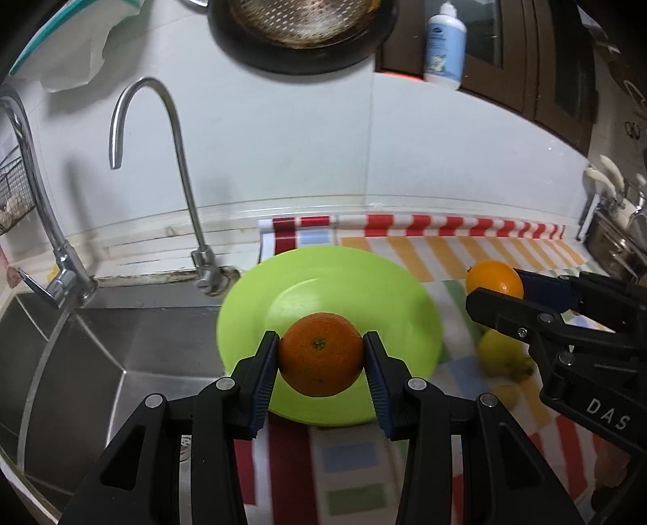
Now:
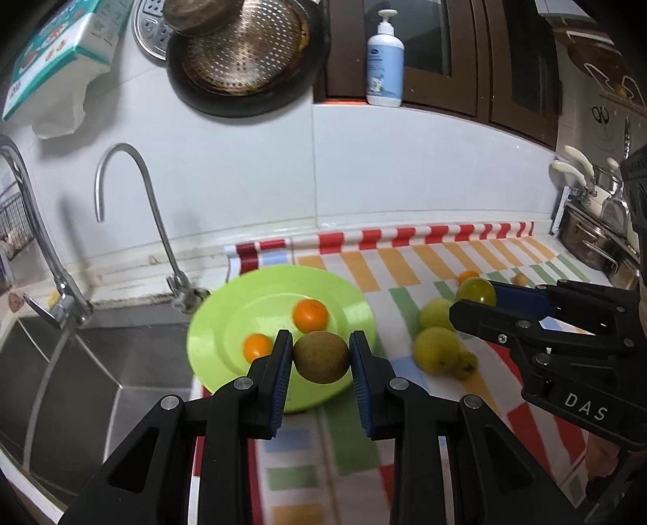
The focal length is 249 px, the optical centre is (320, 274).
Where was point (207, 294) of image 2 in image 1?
[235, 273]
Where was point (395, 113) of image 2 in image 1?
[452, 96]
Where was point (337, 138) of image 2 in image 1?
[396, 112]
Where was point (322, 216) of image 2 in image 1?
[370, 195]
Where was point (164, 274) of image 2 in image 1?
[183, 248]
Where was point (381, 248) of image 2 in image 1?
[428, 236]
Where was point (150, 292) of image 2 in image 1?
[165, 269]
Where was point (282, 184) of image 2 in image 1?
[331, 155]
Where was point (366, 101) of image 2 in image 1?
[424, 79]
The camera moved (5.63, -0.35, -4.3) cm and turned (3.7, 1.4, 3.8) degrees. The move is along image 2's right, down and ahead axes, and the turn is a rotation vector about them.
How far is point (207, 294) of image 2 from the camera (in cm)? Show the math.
Match in image 1: (235, 273)
Lens distortion: too large to triangulate
Depth by eye ≈ 36.3 cm
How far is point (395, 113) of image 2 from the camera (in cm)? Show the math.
Match in image 1: (452, 96)
Lens distortion: too large to triangulate
Depth by eye ≈ 31.7 cm
